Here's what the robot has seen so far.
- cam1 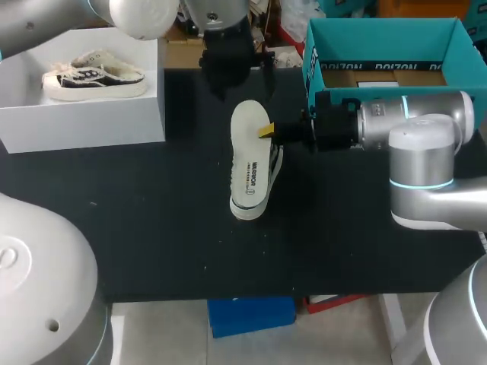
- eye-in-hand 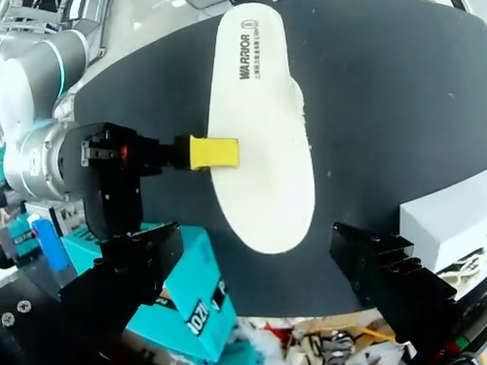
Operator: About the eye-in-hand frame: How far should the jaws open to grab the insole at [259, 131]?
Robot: 3.2 inches
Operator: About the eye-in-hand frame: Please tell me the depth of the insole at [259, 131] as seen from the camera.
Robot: 6.6 inches
